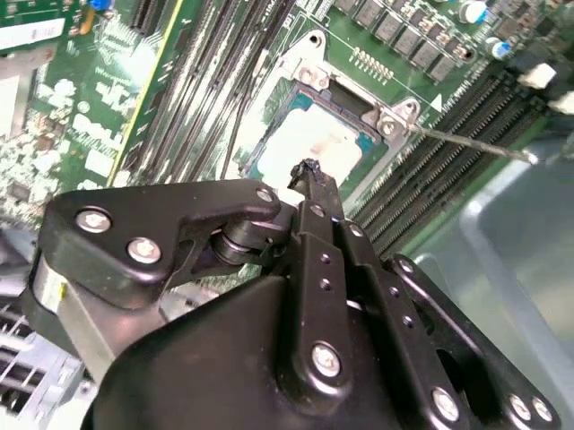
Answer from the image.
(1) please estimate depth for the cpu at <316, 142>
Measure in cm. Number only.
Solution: 17.8
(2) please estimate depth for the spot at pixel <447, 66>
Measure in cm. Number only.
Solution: 15.8
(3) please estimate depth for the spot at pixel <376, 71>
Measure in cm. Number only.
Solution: 16.6
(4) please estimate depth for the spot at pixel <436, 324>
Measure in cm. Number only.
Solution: 10.8
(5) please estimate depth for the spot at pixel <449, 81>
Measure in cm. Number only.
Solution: 16.7
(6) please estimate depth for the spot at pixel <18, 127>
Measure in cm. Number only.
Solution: 18.5
